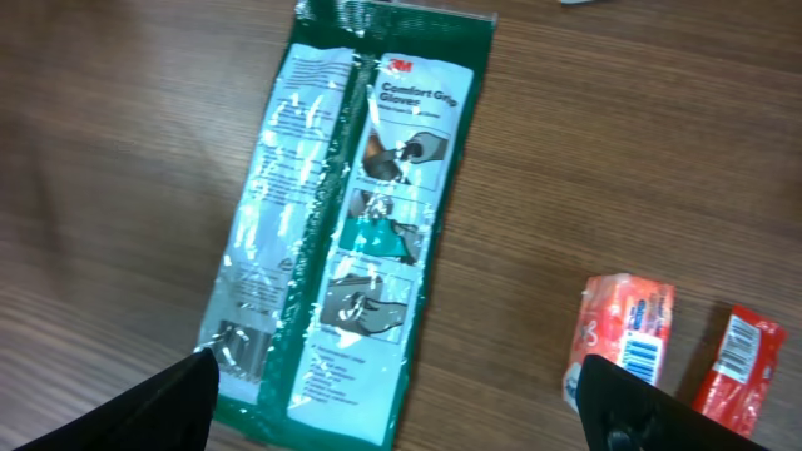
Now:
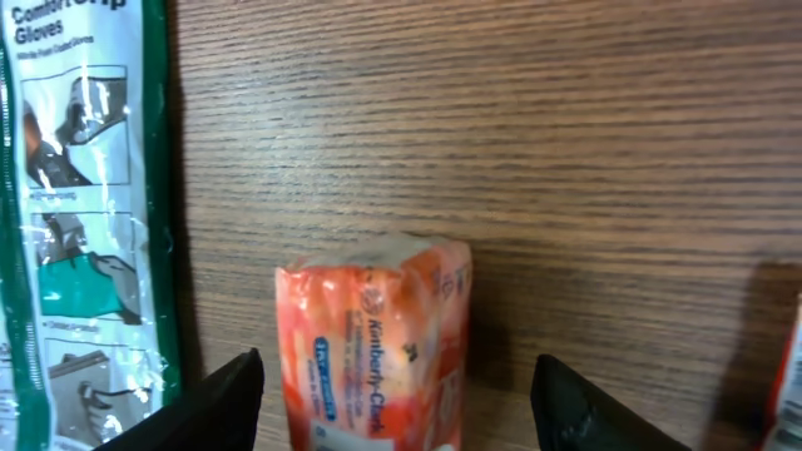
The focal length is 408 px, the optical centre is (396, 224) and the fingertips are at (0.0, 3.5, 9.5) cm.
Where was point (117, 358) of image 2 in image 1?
[389, 282]
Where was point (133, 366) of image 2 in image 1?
[400, 289]
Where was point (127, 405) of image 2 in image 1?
[389, 311]
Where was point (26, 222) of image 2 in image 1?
[349, 192]
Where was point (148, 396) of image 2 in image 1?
[404, 308]
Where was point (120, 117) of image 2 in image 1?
[440, 157]
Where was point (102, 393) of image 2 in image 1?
[373, 301]
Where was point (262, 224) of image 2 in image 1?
[494, 233]
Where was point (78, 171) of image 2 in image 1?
[404, 175]
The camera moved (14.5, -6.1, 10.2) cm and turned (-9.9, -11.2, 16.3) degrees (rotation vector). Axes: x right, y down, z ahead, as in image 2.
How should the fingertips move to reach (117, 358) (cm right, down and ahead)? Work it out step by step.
In image 1: (389, 282)
Lens distortion: small
Corrected for the turn = (389, 282) rotated by (9.9, 11.2, -16.3) degrees = (475, 200)
Parallax in x = 475 - 117 = 358 px
Pixels from centre = 475 - 396 = 79 px
Depth = (focal length · move right - pixels from centre · move ahead) / parallax = (408 · 14.5 - 79 · 10.2) / 358 = (5916 - 805.8) / 358 = 5110.2 / 358 = 14.3 cm
Right of the camera ≈ -9.9 cm
Down from the camera ≈ 4.8 cm
Offset = (right, down, depth) - fingertips = (-9.9, 4.8, 14.3) - (0.0, 3.5, 9.5) = (-9.9, 1.3, 4.8) cm
Between the fingers? no
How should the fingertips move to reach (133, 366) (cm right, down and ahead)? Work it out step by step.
In image 1: (400, 289)
Lens distortion: small
Corrected for the turn = (400, 289) rotated by (9.9, 11.2, -16.3) degrees = (488, 204)
Parallax in x = 488 - 133 = 355 px
Pixels from centre = 488 - 396 = 92 px
Depth = (focal length · move right - pixels from centre · move ahead) / parallax = (408 · 14.5 - 92 · 10.2) / 355 = (5916 - 938.4) / 355 = 4977.6 / 355 = 14.0 cm
Right of the camera ≈ -9.2 cm
Down from the camera ≈ 4.9 cm
Offset = (right, down, depth) - fingertips = (-9.2, 4.9, 14.0) - (0.0, 3.5, 9.5) = (-9.2, 1.4, 4.5) cm
Between the fingers? no
